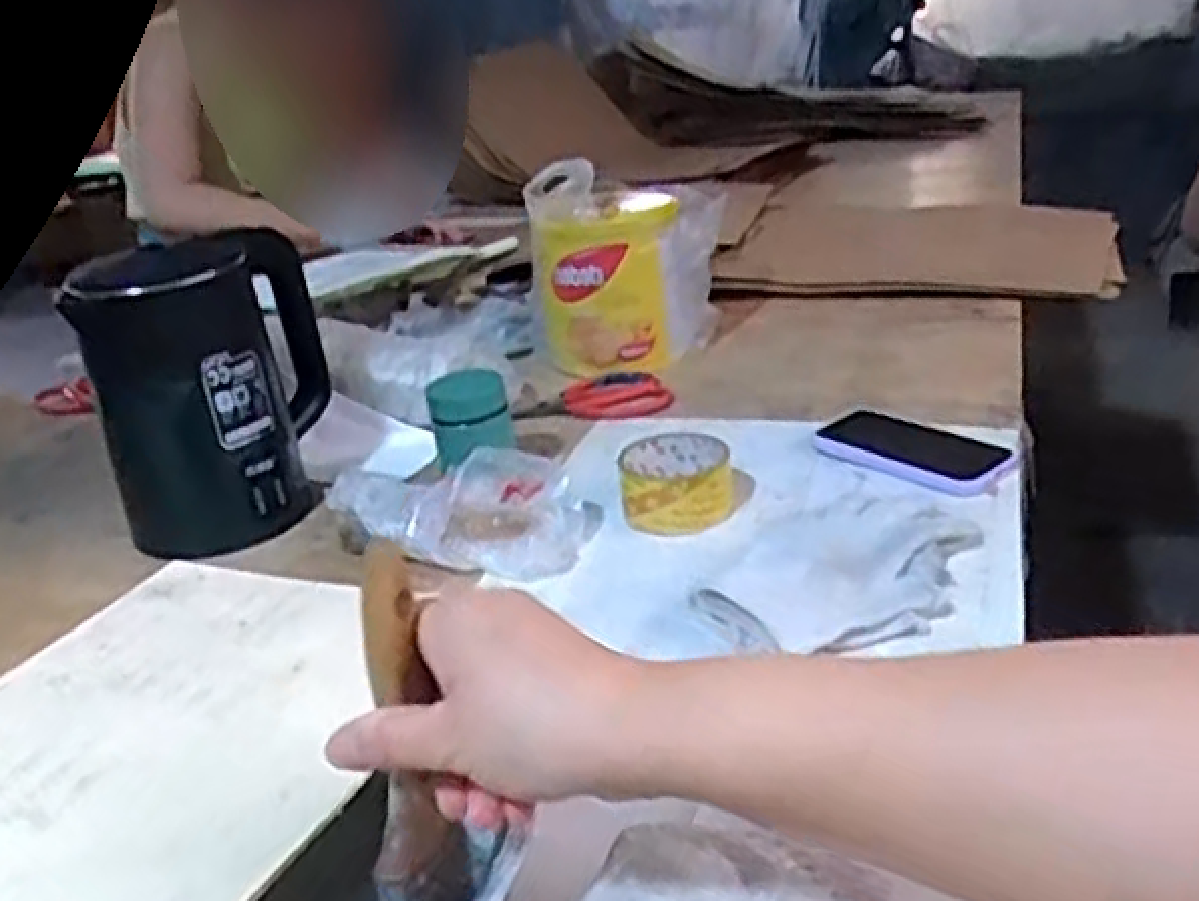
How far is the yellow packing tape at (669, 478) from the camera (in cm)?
86.3
